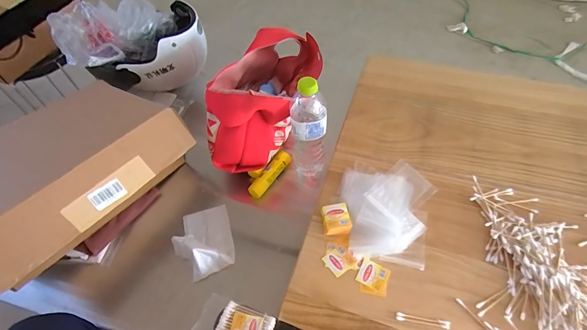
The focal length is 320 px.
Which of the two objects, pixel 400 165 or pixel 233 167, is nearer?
pixel 400 165

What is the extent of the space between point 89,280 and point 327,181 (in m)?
0.47

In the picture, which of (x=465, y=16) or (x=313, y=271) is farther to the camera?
(x=465, y=16)

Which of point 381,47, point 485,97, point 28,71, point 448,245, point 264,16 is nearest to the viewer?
point 448,245

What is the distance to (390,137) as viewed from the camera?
0.65 metres

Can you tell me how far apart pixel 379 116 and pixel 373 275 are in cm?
34.5

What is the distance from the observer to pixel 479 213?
1.746ft

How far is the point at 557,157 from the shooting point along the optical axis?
602 millimetres

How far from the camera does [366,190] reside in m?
0.55

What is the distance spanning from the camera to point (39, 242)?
1.441 ft

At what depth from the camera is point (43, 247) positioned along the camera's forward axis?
0.44m

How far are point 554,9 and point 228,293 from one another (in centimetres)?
238.2

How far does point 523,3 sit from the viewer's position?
6.258 ft

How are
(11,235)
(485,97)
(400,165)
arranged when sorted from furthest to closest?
(485,97), (400,165), (11,235)

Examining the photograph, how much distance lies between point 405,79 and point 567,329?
0.57m

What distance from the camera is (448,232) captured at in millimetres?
517

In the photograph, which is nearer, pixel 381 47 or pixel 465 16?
pixel 381 47

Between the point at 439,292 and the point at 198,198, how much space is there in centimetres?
50.6

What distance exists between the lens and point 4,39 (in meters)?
0.84

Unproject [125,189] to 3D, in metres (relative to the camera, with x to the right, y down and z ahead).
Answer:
(-0.280, 0.041, 0.528)

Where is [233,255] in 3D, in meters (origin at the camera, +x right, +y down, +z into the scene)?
(-0.108, 0.162, 0.567)

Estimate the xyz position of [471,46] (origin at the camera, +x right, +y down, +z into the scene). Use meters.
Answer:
(0.927, -0.619, 1.647)

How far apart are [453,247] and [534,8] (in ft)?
6.83
